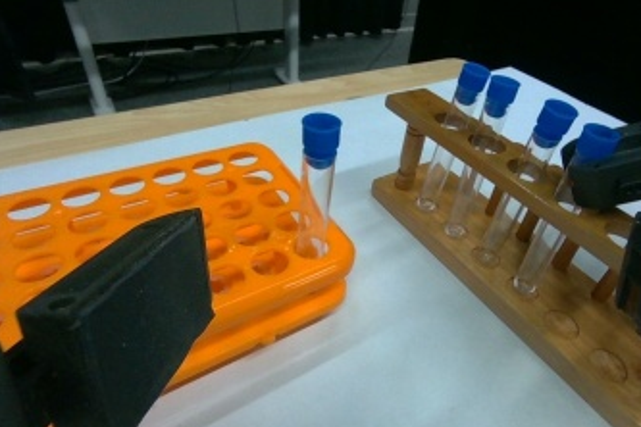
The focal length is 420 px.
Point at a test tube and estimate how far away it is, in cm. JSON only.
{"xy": [320, 124], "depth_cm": 17.3}
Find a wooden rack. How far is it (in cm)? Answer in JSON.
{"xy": [570, 324], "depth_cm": 24.0}
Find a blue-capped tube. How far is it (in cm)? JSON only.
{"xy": [599, 139], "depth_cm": 18.7}
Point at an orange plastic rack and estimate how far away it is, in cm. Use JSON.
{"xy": [37, 229], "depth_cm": 20.2}
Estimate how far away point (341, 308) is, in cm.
24.7
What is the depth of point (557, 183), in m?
0.221
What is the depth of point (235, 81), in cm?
185.5
